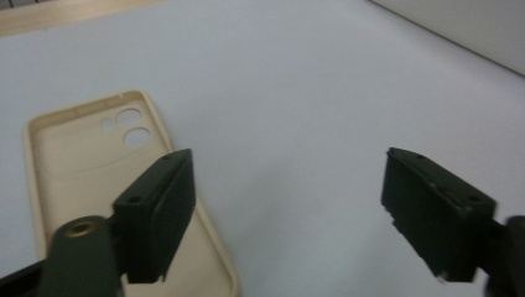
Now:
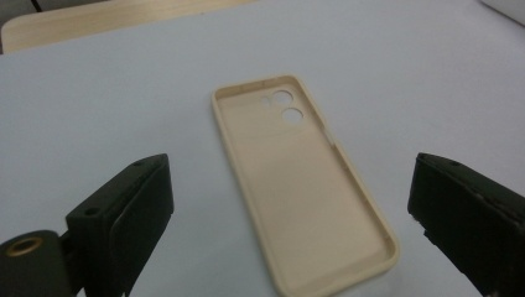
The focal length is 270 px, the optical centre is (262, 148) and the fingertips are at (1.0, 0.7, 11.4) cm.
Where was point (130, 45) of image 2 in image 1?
out of view
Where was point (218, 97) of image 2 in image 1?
[38, 127]
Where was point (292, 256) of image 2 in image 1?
out of view
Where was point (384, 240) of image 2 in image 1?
[225, 275]
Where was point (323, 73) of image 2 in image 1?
[182, 83]
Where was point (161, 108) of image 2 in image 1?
out of view
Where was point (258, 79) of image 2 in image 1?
[94, 100]
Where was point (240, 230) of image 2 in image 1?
out of view
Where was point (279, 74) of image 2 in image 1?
[122, 91]
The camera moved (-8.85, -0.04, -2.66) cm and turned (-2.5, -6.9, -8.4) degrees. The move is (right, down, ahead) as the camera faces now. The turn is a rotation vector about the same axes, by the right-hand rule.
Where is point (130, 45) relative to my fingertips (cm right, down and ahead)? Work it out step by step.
Match in image 1: out of view, so can't triangulate
Depth: about 25.6 cm
Right of the camera: about -12.7 cm
Down from the camera: about -9.9 cm
From the fingertips = (right, down, depth) - fingertips = (-12.7, -9.9, 25.6) - (1.0, 0.7, 11.4) = (-13.7, -10.6, 14.2) cm
Between the fingers? no
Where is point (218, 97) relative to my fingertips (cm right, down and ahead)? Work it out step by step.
Match in image 1: (38, 127)
Lens distortion: small
Without the rotation = (38, 127) rotated by (2.5, 6.9, 8.4) degrees = (93, 90)
Disparity in x = 93 - 218 = -125 px
Pixels from centre = 93 - 262 = -169 px
Depth = (focal length * move right - pixels from centre * move ahead) / disparity = (270 * (-8.85) - (-169) * (-2.66)) / (-125) = (-2389.5 - 449.54) / (-125) = -2839.04 / (-125) = 22.7 cm
Right of the camera = (x - centre x) * depth / focal length = (218 - 262) * 22.7 / 270 = -3.7 cm
Down from the camera = (y - centre y) * depth / focal length = (97 - 148) * 22.7 / 270 = -4.3 cm
From the fingertips = (right, down, depth) - fingertips = (-3.7, -4.3, 22.7) - (1.0, 0.7, 11.4) = (-4.7, -5.0, 11.3) cm
Between the fingers? no
